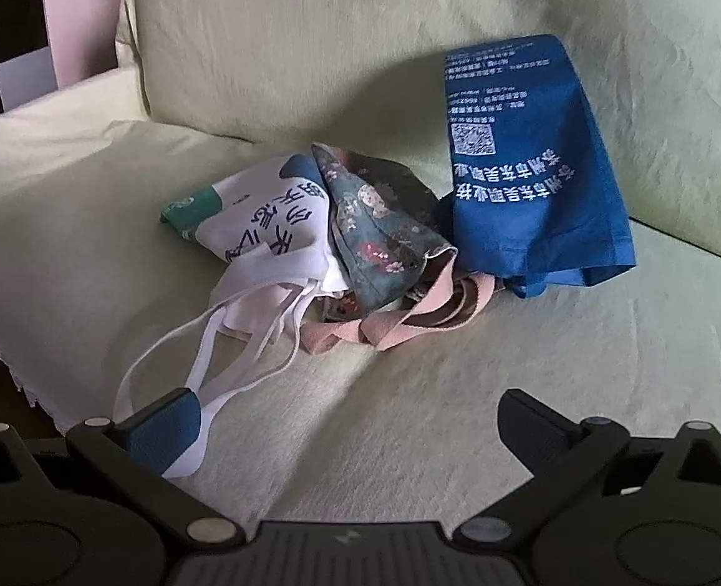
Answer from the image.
1. Find the distance between the sofa at (350,3) and the camera. (Unit: meters) Leave out the unit.
0.664
2. Looking at this photo, what's the depth of the blue shopping bag at (531,171)? (Unit: meters) Leave out the unit.
0.476
3. What's the 3D distance the blue shopping bag at (531,171) to the floral bag at (382,215)? (Unit: meters) Leave out the unit.
0.178
4. Depth reading at the floral bag at (382,215)? (Unit: meters) Leave out the unit.
0.536
5. Which object has the greater depth, the white tote bag at (263,228) or the spot at (424,72)?
spot at (424,72)
6. What depth does the camera see the spot at (182,310) at? (Unit: meters) Leave out the unit.
0.480
7. Depth of the spot at (280,334) from the viewer? (Unit: meters) Leave out the unit.
0.414
